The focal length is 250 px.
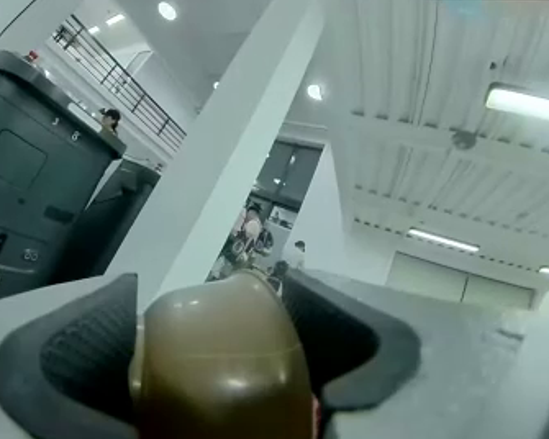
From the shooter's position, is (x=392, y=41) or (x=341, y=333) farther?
(x=392, y=41)

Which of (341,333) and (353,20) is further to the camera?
(353,20)

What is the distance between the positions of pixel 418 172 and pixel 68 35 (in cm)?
651.7

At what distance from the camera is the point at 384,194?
3930 mm

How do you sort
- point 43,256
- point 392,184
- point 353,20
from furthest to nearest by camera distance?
1. point 392,184
2. point 353,20
3. point 43,256

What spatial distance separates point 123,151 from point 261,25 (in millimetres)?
849

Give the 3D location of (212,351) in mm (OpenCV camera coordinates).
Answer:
(-22, 53, 94)

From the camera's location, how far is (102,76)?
3.733 metres

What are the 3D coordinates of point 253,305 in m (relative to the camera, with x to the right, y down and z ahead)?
(-0.008, 0.037, 0.108)

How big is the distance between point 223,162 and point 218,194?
9.8cm

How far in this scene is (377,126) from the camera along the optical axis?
8.020ft

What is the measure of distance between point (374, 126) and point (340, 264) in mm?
3670

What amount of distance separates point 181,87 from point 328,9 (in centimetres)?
546.5

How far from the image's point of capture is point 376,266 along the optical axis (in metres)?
5.368

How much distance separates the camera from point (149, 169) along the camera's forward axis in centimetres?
97.2

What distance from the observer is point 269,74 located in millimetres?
801

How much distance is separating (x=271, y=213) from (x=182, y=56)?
15.355 feet

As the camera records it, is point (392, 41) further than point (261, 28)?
Yes

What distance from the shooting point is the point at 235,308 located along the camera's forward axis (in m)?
0.105

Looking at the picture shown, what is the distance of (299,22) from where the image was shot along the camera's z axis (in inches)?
33.66

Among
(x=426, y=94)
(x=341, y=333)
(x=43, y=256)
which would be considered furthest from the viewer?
(x=426, y=94)

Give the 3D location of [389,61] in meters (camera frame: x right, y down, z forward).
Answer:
(0.967, -1.167, 1.677)

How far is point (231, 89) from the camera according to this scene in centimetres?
83.2
